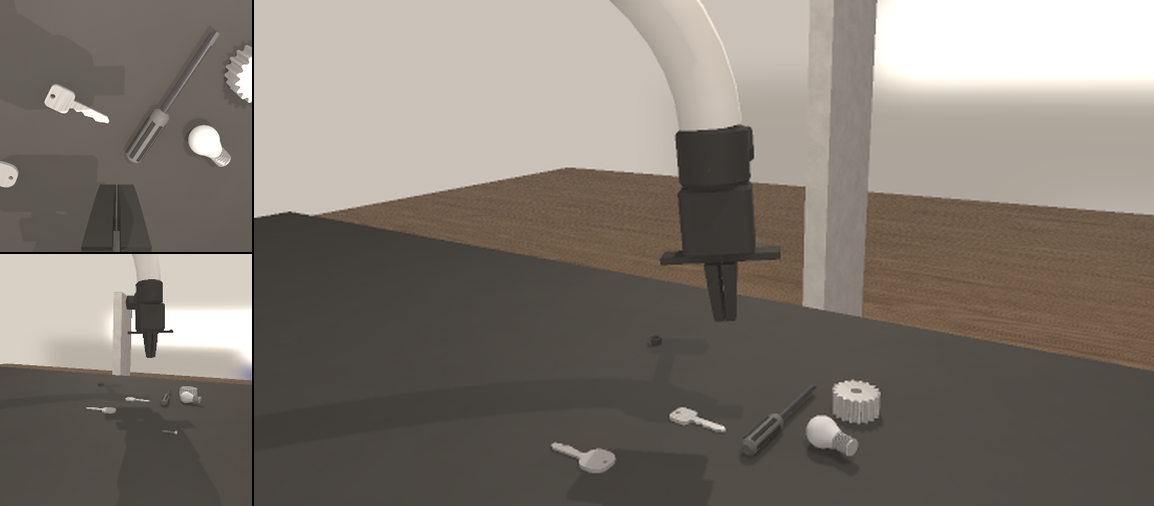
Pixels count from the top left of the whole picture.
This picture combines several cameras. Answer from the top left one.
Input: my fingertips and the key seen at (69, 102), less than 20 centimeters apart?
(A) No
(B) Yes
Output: B
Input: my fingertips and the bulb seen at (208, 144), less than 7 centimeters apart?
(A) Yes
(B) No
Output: B
